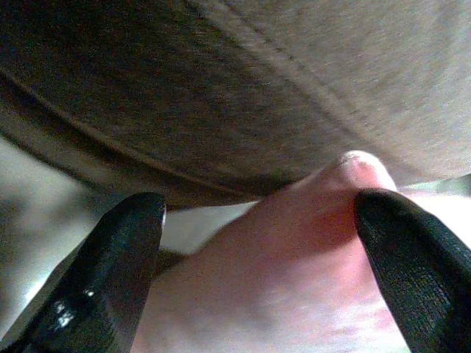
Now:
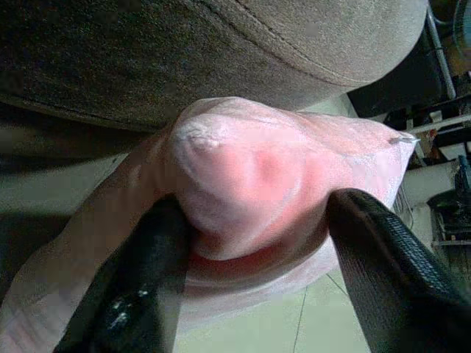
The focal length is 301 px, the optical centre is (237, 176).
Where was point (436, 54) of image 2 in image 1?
out of view
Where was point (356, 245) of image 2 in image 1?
on the gripper
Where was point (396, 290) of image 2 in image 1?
on the gripper
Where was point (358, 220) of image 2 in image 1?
on the gripper
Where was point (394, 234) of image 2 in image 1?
on the gripper
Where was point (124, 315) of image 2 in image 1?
on the gripper
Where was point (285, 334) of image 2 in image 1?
out of view
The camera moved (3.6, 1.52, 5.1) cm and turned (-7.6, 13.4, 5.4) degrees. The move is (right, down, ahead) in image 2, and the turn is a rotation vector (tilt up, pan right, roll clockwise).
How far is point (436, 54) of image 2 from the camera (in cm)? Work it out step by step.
Same point in image 1: out of view, so can't triangulate
Estimated depth ~ 114.4 cm
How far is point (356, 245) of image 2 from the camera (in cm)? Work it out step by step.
Same point in image 1: it moves with the camera, so can't triangulate
Estimated depth ~ 7.9 cm
